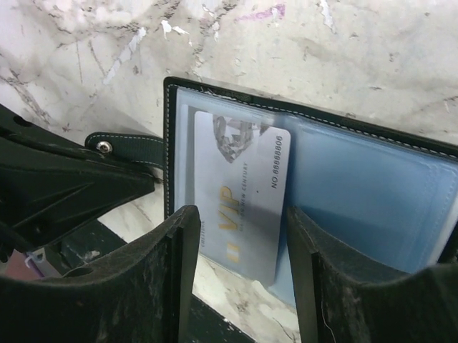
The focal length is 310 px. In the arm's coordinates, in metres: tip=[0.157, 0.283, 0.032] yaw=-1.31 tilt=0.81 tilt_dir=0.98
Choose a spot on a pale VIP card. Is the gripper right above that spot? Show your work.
Pale VIP card: at (241, 148)
Spot straight below the gripper: (255, 204)
Offset right in the image ≈ -0.008 m
Offset up in the image ≈ 0.028 m
Image right, in the arm's axes = (cos(yaw), sin(yaw)) = (cos(-1.31), sin(-1.31)) = (0.258, -0.966)
Image up, in the arm's axes = (-sin(yaw), cos(yaw)) = (0.966, 0.258)
Move = offset right × image right + offset up × image up = -0.008 × (0.258, -0.966) + 0.028 × (0.966, 0.258) = (0.025, 0.015) m
Target = tip + move = (0.157, 0.283) + (0.025, 0.015) = (0.182, 0.298) m
Distance to move = √(0.025² + 0.015²) = 0.029 m
Lined up (within 0.02 m)? 0.029 ≥ 0.02, so no
